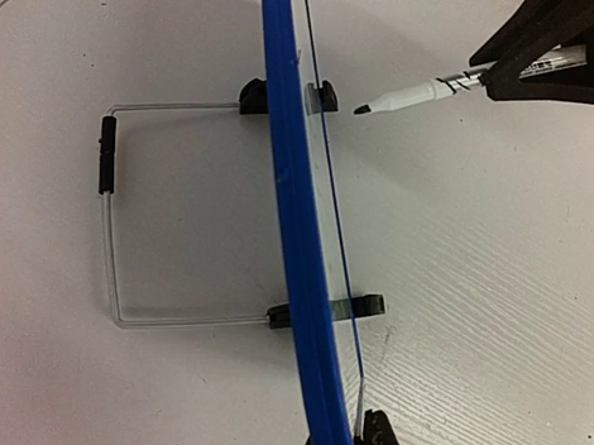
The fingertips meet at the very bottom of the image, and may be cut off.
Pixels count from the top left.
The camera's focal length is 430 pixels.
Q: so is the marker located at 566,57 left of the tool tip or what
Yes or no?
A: No
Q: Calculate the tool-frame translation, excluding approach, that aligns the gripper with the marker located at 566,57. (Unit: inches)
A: 4.0 to the right / 2.9 up
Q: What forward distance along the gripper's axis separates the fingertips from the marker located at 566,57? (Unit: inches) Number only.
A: 5.3
